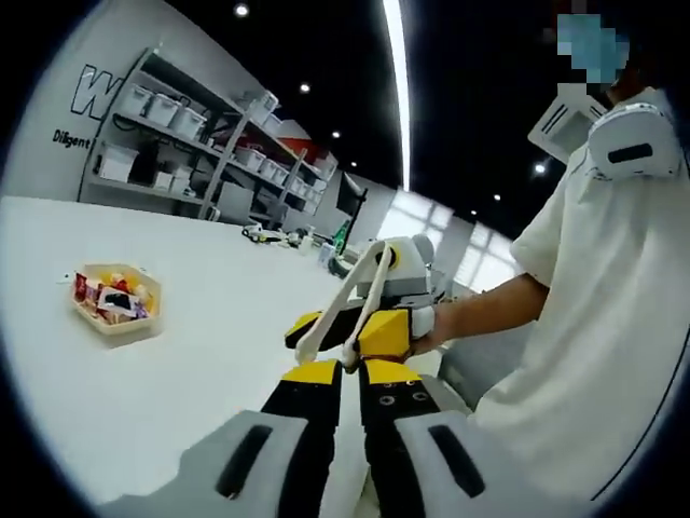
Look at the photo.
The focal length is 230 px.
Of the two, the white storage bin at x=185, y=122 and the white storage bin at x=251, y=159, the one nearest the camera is the white storage bin at x=185, y=122.
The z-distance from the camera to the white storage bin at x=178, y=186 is 1.886 m.
